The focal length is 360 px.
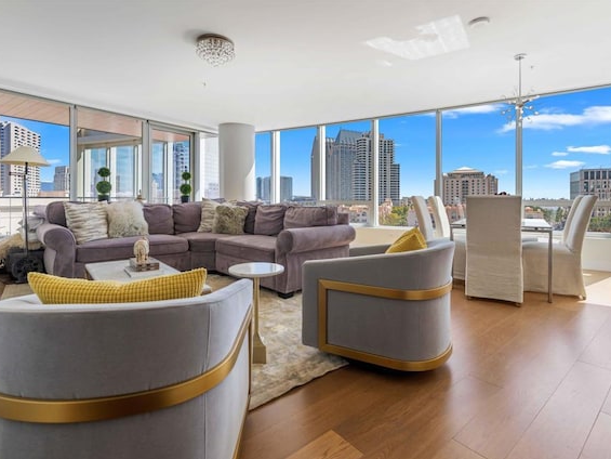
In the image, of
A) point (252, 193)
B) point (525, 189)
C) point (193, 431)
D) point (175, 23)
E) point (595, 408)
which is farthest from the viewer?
point (252, 193)

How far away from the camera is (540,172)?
17.3 ft

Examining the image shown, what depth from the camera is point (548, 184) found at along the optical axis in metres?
5.23

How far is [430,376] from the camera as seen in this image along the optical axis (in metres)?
1.90

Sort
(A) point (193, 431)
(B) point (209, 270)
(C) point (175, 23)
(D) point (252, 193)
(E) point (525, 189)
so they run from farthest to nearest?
(D) point (252, 193) > (E) point (525, 189) > (B) point (209, 270) > (C) point (175, 23) > (A) point (193, 431)

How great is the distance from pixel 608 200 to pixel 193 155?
6.99 m

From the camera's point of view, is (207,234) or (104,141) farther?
(104,141)

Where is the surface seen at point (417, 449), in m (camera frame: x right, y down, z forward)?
(0.42, 0.82, 1.34)

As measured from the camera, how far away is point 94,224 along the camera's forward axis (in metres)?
3.75

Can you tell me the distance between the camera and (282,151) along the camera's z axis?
7.93 meters

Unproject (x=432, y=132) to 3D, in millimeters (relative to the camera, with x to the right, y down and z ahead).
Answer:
(2167, -1661, 6176)

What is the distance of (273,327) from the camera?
2.54m

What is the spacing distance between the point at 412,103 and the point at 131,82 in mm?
4090

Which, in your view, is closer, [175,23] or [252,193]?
[175,23]

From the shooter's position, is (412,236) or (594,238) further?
(594,238)

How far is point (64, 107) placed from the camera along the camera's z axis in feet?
17.4

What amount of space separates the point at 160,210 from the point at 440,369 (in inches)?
150

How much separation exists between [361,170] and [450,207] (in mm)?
1800

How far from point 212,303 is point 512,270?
10.4 ft

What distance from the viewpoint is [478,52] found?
370 cm

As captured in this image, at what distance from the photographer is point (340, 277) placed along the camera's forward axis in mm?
1976

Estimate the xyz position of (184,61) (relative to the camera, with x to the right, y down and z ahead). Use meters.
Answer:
(-1.34, -1.86, 3.92)

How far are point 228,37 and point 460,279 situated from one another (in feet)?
11.5
